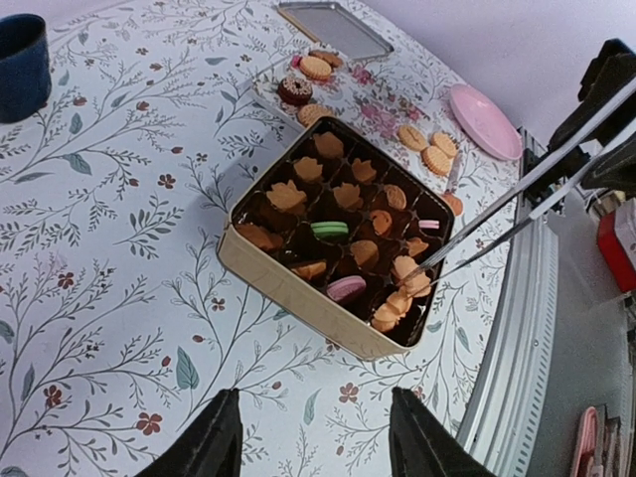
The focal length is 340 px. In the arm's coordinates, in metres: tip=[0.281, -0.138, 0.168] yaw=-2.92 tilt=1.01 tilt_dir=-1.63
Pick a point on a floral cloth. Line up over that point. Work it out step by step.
Floral cloth: at (126, 325)
Where the gripper would land: (229, 402)
Error right in the image ≈ -0.085 m
Error up in the image ≈ 0.048 m
Image right, in the arm's axes = (cos(yaw), sin(yaw)) = (cos(-2.92), sin(-2.92)) = (-0.976, -0.220)
Image up, in the arm's axes = (-sin(yaw), cos(yaw)) = (0.220, -0.976)
Move = error right × image right + error up × image up = -0.085 × (-0.976, -0.220) + 0.048 × (0.220, -0.976) = (0.094, -0.028) m
Goal = tip + move = (0.281, -0.138) + (0.094, -0.028) = (0.375, -0.166) m
Length of the move = √(0.094² + (-0.028)²) = 0.098 m
Lined up already (within 0.02 m)? 0.098 ≥ 0.02, so no
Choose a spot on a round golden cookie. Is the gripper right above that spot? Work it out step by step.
Round golden cookie: at (409, 136)
Where the gripper would land: (229, 402)
Error right in the image ≈ 0.213 m
Error up in the image ≈ 0.344 m
Image right, in the arm's axes = (cos(yaw), sin(yaw)) = (cos(-2.92), sin(-2.92)) = (-0.976, -0.220)
Image up, in the arm's axes = (-sin(yaw), cos(yaw)) = (0.220, -0.976)
Move = error right × image right + error up × image up = 0.213 × (-0.976, -0.220) + 0.344 × (0.220, -0.976) = (-0.132, -0.383) m
Goal = tip + move = (0.281, -0.138) + (-0.132, -0.383) = (0.149, -0.521) m
Length of the move = √((-0.132)² + (-0.383)²) = 0.405 m
Lined up (within 0.02 m)? 0.405 ≥ 0.02, so no
